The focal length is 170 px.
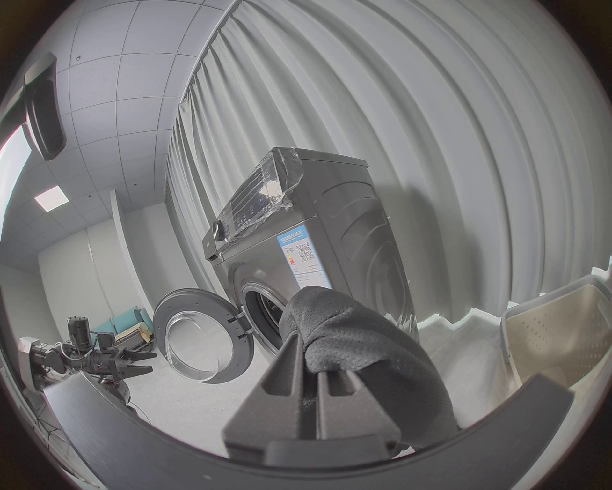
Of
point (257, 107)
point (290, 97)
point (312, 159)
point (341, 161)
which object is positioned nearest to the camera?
point (312, 159)

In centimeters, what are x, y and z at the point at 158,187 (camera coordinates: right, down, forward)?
(-338.8, -130.3, 289.4)

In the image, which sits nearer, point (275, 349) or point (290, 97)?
point (275, 349)

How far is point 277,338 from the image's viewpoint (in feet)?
1.910

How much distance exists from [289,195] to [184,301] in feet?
2.015

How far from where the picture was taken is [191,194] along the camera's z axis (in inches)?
61.48

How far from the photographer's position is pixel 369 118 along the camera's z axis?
0.602m

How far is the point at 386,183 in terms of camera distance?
25.39 inches

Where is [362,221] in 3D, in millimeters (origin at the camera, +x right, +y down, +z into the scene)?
(126, -51, 362)

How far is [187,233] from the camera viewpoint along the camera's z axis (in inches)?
88.75

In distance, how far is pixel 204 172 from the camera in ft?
4.595

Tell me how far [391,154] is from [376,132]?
0.125 m

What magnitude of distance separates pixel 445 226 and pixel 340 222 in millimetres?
532

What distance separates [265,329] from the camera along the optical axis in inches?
23.15

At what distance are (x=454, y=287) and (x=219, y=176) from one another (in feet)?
5.954

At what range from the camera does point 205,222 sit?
1524 millimetres

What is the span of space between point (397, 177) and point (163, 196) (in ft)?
16.049

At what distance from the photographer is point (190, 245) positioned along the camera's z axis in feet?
7.640

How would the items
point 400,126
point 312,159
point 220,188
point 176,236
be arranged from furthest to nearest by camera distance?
point 176,236, point 220,188, point 400,126, point 312,159

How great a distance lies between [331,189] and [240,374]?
79.2cm

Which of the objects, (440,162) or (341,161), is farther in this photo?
(440,162)

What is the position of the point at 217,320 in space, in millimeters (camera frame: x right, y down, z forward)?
(-341, 292, 557)

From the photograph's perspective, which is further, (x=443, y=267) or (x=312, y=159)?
(x=443, y=267)
